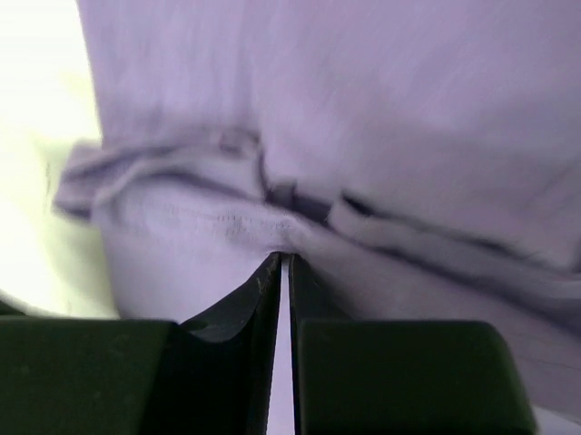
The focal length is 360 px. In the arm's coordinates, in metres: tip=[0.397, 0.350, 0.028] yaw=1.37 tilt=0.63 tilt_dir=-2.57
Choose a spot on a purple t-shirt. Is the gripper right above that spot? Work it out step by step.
Purple t-shirt: pixel (228, 226)
Going straight down, the gripper lands at: (290, 255)
Gap right in the picture: about -0.025 m
Gap up in the picture: about 0.012 m
Picture right, in the arm's axes = (cos(yaw), sin(yaw)) = (cos(1.37), sin(1.37)) = (0.199, 0.980)
Picture up, in the arm's axes = (-sin(yaw), cos(yaw)) = (-0.980, 0.199)
Move = gap right * picture right + gap up * picture up = -0.025 * (0.199, 0.980) + 0.012 * (-0.980, 0.199) = (-0.017, -0.022) m
New position = tip + move = (0.397, 0.350) + (-0.017, -0.022) = (0.380, 0.328) m
Length of the move = sqrt((-0.017)^2 + (-0.022)^2) = 0.028 m
Lined up (within 0.02 m)? 0.028 >= 0.02, so no
